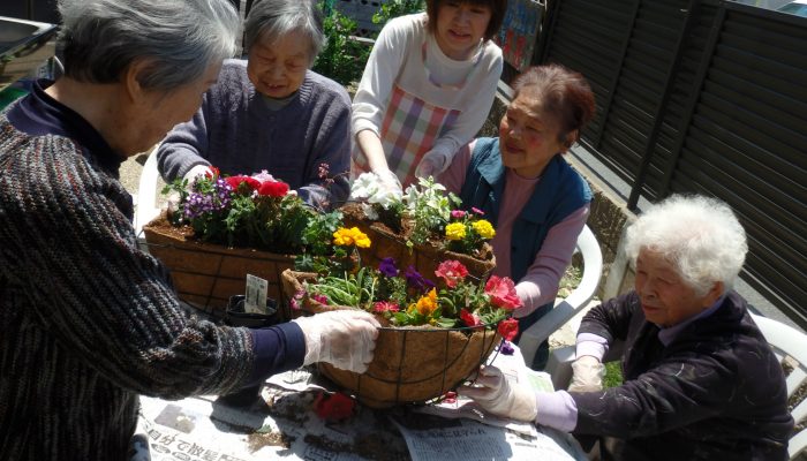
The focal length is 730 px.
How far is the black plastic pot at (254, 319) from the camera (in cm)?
163.0
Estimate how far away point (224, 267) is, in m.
1.794
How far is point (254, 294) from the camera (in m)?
1.634
